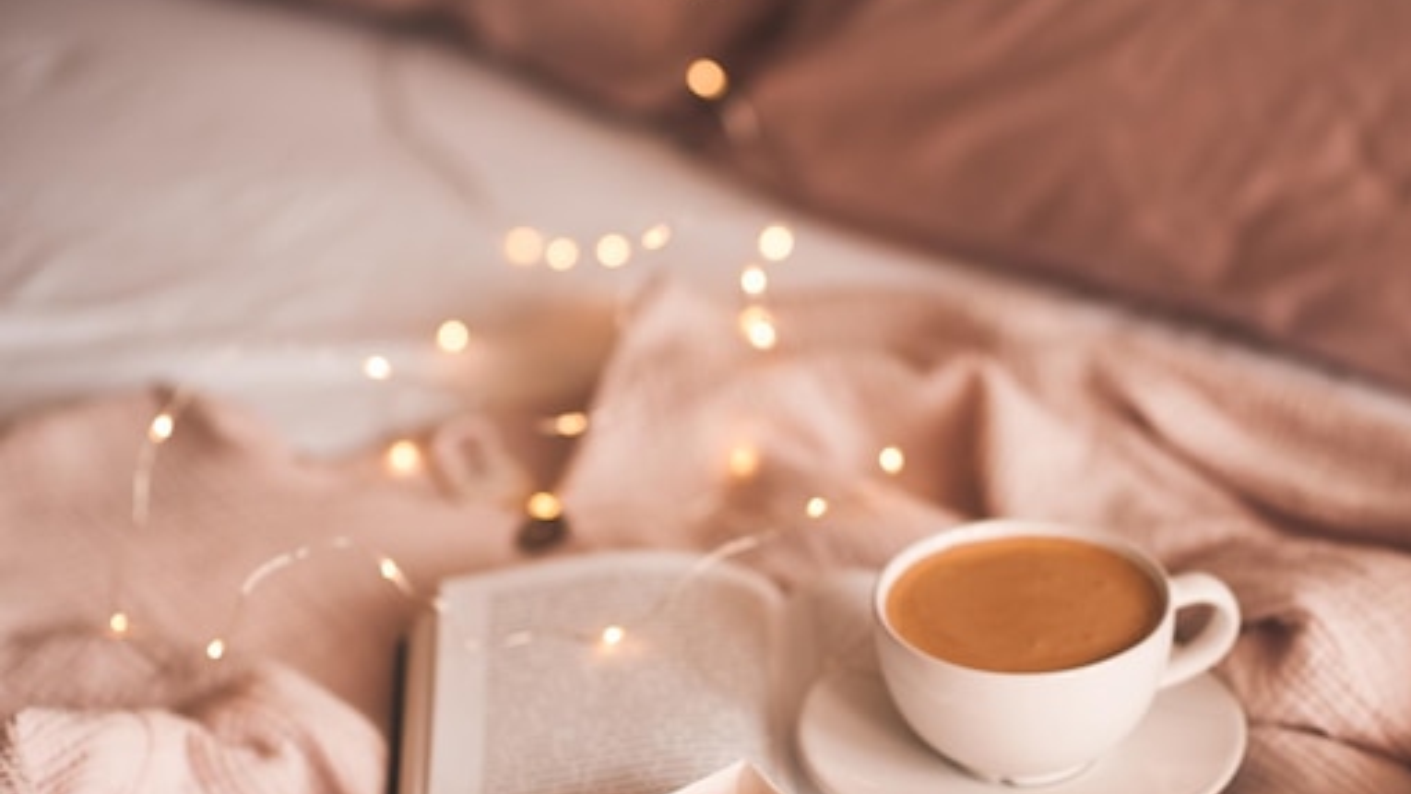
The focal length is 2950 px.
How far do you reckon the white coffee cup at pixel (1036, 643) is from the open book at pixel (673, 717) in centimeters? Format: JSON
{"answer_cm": 13.2}
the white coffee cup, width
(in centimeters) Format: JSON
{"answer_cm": 11.8}
